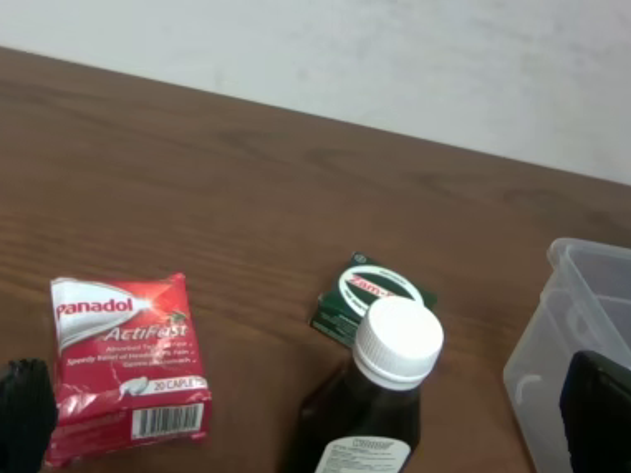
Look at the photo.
Operator: Which way, and how far, should the hand shift sideways to be centered on the small green box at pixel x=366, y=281? Tell me briefly.
Robot: About 4.6 cm right, I think.
Operator: Quick sanity check: is the white cap closer than 8 cm to the end effector tips?
Robot: no
Operator: What distance along the pointing axis separates the jaws from the small green box? Tell me briefly.
Robot: Something like 21.7 cm.
